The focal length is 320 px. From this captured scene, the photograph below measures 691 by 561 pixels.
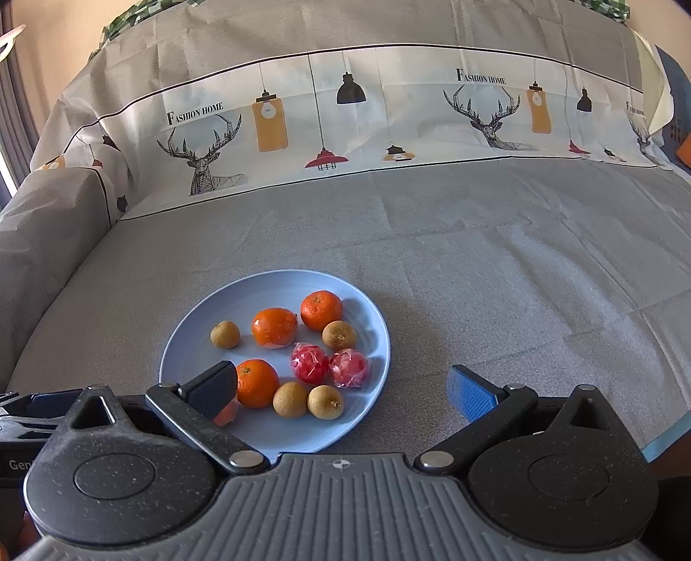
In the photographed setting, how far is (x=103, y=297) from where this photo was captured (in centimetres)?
36.3

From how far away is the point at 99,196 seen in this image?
441 millimetres

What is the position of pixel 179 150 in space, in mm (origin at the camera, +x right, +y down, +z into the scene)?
(-346, -297, 578)

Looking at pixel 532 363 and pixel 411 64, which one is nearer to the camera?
pixel 532 363

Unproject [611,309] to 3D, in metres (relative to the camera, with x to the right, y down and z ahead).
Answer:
(0.290, 0.021, 0.258)

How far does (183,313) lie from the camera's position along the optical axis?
333mm

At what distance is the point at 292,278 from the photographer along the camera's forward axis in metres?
0.33

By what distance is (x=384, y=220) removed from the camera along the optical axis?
1.366 feet

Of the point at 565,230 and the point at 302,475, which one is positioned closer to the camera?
the point at 302,475

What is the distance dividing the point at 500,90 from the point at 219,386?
0.75m

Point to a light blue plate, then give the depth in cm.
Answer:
(194, 327), 28.3 cm

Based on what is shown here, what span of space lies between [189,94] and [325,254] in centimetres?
48.8

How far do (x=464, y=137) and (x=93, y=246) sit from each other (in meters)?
0.76

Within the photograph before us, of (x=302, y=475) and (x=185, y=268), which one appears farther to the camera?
(x=185, y=268)

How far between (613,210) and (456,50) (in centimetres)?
44.4

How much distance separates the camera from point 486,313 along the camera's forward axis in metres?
0.28

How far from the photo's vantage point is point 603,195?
16.77 inches

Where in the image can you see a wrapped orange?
(225,416)

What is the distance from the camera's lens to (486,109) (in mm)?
572
